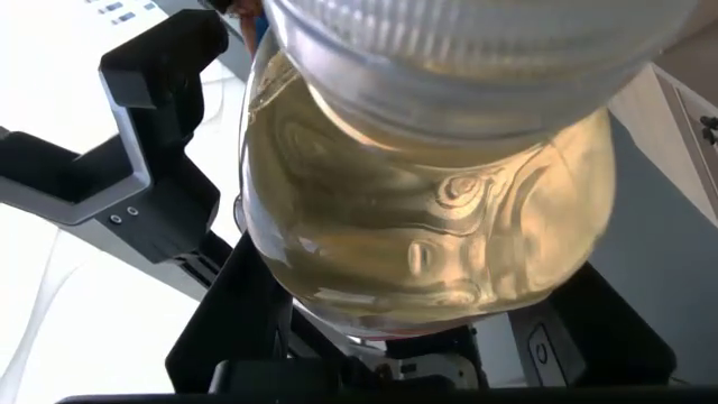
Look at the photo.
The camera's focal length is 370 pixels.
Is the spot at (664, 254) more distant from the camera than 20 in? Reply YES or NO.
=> YES
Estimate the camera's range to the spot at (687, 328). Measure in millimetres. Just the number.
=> 1000
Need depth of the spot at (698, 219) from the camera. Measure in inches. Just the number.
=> 45.2
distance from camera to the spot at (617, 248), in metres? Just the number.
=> 1.277
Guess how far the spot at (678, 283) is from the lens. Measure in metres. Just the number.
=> 1.085
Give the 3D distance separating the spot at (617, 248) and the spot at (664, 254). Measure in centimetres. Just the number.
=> 13.6
